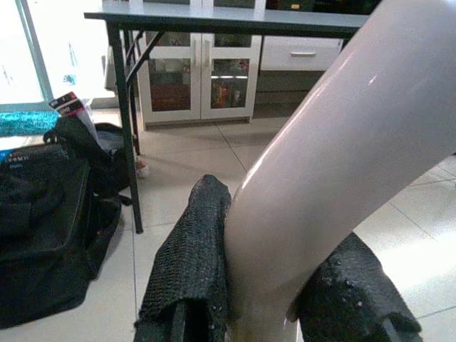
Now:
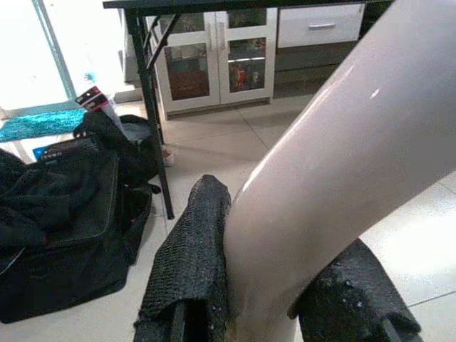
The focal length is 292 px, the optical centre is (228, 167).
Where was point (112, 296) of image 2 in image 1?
[67, 313]
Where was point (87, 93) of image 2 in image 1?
[63, 98]
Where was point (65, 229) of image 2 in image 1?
[23, 240]
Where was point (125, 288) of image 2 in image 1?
[84, 305]
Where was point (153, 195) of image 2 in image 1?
[123, 207]
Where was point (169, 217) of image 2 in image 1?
[137, 231]
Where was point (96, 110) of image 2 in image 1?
[70, 116]
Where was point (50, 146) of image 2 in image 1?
[16, 149]
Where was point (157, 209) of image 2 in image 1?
[125, 222]
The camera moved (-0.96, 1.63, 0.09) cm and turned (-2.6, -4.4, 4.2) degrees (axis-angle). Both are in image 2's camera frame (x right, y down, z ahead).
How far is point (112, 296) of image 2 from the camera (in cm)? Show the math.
Match in image 1: (67, 313)
Lens distortion: small
Corrected for the turn = (67, 313) rotated by (2.6, 4.4, -4.2) degrees = (108, 302)
Disparity in y = 302 - 296 = 6 px, too small to triangulate
Estimated depth ~ 77.7 cm
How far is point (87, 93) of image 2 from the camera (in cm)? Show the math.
Match in image 1: (63, 98)
Lens distortion: small
Corrected for the turn = (63, 98) rotated by (2.6, 4.4, -4.2) degrees = (85, 98)
Disparity in y = 98 - 93 = 5 px, too small to triangulate
Estimated depth ~ 105.1 cm
